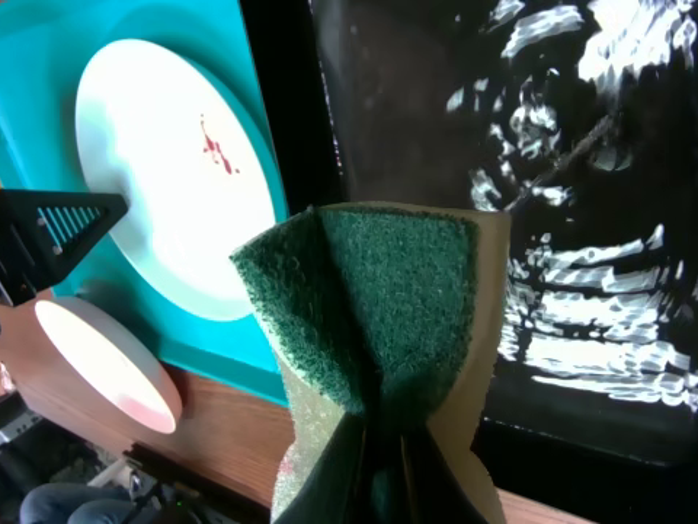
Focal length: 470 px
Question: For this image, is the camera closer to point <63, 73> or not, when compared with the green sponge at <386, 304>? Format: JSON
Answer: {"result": false}

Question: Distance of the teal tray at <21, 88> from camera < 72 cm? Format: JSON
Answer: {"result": true}

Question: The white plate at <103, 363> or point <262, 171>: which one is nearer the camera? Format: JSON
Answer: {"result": "point <262, 171>"}

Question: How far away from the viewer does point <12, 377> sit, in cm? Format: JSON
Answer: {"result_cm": 87.7}

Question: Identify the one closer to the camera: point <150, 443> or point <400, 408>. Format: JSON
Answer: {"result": "point <400, 408>"}

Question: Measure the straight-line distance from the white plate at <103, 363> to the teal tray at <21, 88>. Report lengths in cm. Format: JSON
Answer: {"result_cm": 29.3}

